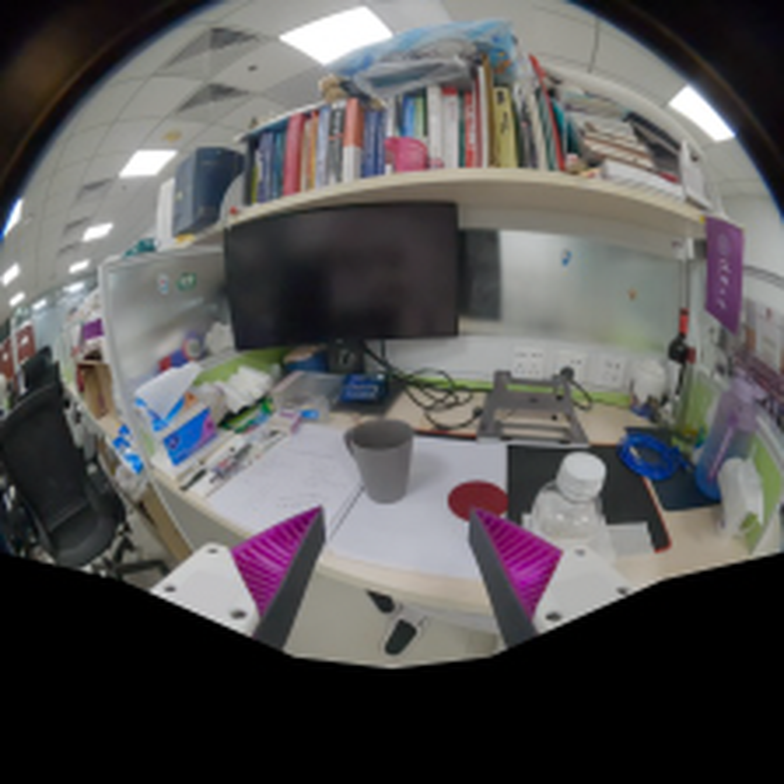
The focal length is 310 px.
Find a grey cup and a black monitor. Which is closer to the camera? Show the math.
Grey cup: pixel (379, 460), depth ≈ 36.8 cm
Black monitor: pixel (344, 271), depth ≈ 63.7 cm
Compare the depths: 36.8 < 63.7
Closer: grey cup
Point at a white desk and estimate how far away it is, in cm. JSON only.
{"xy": [404, 526], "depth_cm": 37.3}
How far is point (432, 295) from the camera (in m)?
0.659
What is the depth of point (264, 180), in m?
0.552
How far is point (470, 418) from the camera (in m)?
0.649
